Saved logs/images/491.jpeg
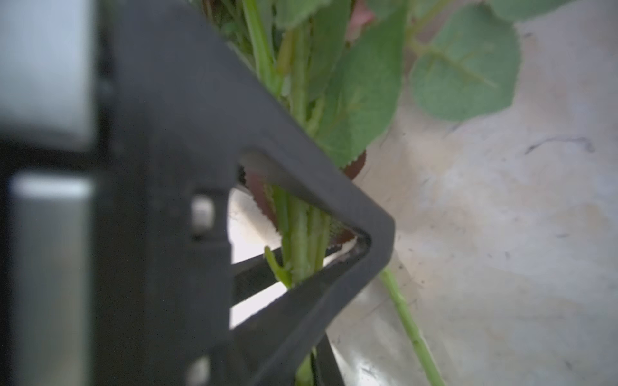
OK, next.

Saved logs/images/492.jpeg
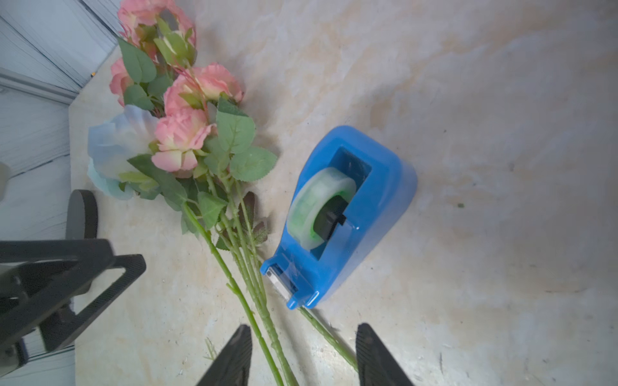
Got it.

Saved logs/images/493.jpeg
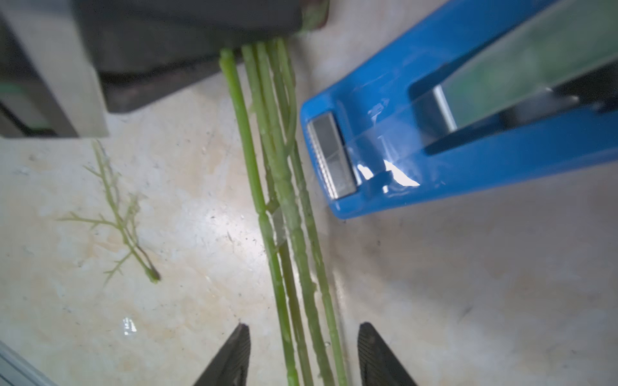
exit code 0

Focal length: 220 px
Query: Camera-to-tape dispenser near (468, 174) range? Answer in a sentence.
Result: Seen from the camera, the tape dispenser near (468, 174) lies at a depth of 0.068 meters.
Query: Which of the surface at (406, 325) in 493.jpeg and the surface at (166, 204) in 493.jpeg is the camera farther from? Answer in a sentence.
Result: Comparing the surface at (406, 325) in 493.jpeg with the surface at (166, 204) in 493.jpeg, the object at greater depth is the surface at (166, 204) in 493.jpeg.
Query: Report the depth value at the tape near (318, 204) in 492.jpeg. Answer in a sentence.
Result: Along the camera's viewing axis, the tape near (318, 204) in 492.jpeg is 0.117 meters out.
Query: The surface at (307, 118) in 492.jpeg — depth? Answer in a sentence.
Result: Relative to the camera, the surface at (307, 118) in 492.jpeg sits at a depth of 0.186 meters.
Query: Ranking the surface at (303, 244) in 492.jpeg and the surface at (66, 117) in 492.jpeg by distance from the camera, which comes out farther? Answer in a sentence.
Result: Between the surface at (303, 244) in 492.jpeg and the surface at (66, 117) in 492.jpeg, the more distant from the lens is the surface at (66, 117) in 492.jpeg.
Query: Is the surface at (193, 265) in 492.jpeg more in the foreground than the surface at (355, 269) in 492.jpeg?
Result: No
